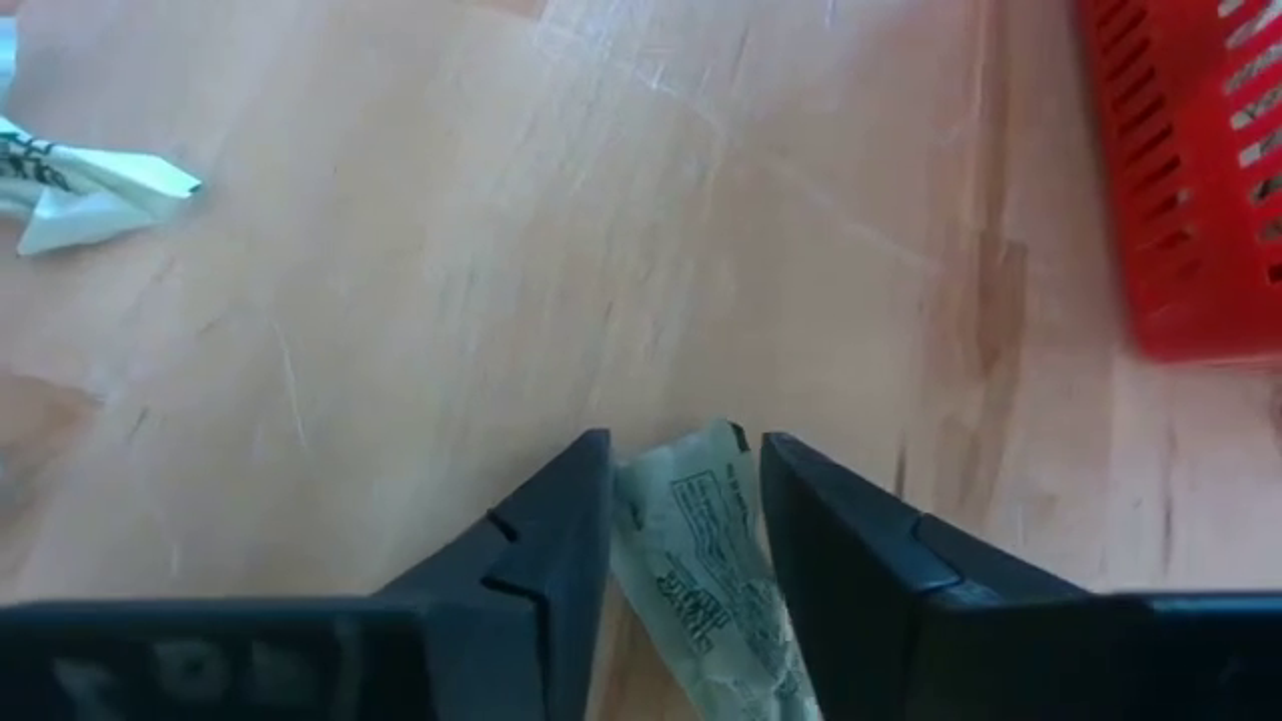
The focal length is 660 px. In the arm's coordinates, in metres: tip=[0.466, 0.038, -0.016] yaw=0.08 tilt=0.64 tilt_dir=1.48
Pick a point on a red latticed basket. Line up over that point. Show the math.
Red latticed basket: at (1182, 53)
Spot straight below the gripper: (699, 469)
Error right in the image ~ 0.083 m
Error up in the image ~ 0.071 m
Image right, in the arm's axes = (cos(yaw), sin(yaw)) = (cos(0.08), sin(0.08)) = (0.997, 0.080)
Image up, in the arm's axes = (-sin(yaw), cos(yaw)) = (-0.080, 0.997)
Move = error right * image right + error up * image up = 0.083 * (0.997, 0.080) + 0.071 * (-0.080, 0.997) = (0.077, 0.077) m
Goal = tip + move = (0.466, 0.038) + (0.077, 0.077) = (0.543, 0.115) m
Length of the move = sqrt(0.077**2 + 0.077**2) = 0.109 m
Lined up before the move (within 0.02 m)? 0.109 >= 0.02, so no
